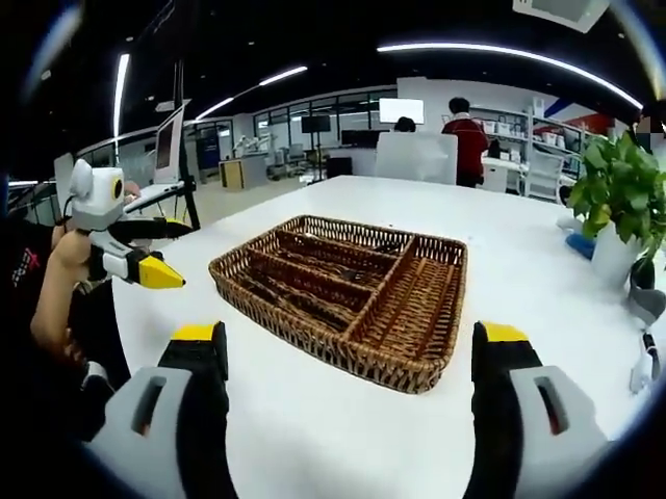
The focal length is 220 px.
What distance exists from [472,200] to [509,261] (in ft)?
1.451

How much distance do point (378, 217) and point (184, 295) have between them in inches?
19.44

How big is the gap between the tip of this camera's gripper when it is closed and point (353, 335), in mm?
88

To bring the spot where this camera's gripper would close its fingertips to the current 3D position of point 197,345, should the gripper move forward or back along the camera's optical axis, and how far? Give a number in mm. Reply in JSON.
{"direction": "back", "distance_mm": 59}

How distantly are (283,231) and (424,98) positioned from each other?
15.657 ft

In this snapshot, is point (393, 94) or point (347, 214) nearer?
point (347, 214)

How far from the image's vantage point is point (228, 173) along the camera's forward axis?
4.559 meters

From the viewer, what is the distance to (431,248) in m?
0.361

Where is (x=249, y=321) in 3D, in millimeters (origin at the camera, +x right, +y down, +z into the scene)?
(-130, 122, 264)

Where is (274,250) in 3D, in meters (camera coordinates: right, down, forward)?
(-0.141, 0.035, 0.429)

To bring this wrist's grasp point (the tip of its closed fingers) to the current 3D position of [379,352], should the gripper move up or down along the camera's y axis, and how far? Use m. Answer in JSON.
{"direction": "down", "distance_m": 0.045}

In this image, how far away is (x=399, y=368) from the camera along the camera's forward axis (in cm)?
15.6

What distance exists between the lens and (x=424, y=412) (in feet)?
0.468

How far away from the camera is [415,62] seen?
10.467 ft

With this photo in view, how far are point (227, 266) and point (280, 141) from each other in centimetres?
569.1

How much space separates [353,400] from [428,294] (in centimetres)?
18.4

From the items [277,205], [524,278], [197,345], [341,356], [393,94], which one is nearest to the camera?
[197,345]

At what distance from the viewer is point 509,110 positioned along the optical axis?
9.533 ft

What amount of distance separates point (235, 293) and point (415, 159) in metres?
1.048

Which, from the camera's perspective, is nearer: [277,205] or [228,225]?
[228,225]

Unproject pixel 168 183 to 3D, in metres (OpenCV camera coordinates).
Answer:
(-0.571, -0.159, 0.533)

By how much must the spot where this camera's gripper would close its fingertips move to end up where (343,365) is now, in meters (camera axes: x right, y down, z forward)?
(-0.012, 0.079, 0.067)

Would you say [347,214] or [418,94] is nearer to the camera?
[347,214]

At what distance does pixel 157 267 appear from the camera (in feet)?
0.563

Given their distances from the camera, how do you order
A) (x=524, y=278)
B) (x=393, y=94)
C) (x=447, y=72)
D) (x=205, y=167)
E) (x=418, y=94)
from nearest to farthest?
(x=524, y=278) < (x=447, y=72) < (x=418, y=94) < (x=393, y=94) < (x=205, y=167)

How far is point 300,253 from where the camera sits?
41.6 centimetres

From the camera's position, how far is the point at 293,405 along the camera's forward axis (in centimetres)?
15.8
